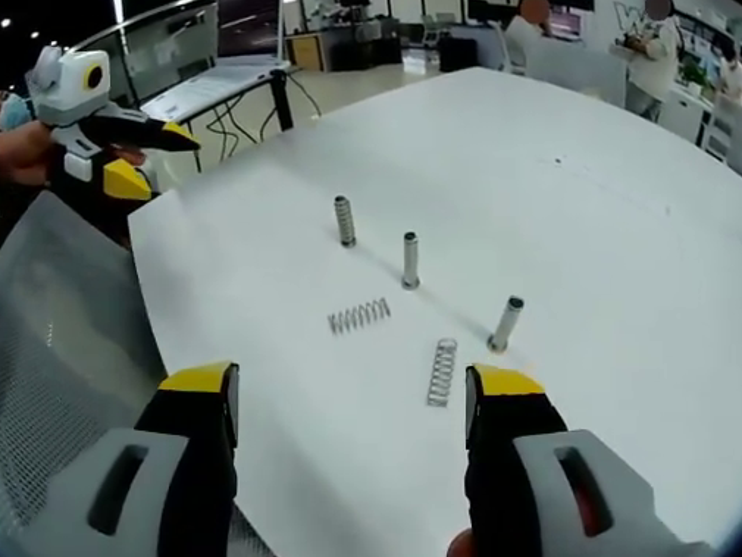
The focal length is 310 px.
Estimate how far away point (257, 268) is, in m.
0.327
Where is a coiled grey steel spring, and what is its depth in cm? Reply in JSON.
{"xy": [371, 312], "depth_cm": 26.5}
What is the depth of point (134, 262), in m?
0.379
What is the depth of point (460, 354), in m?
0.219
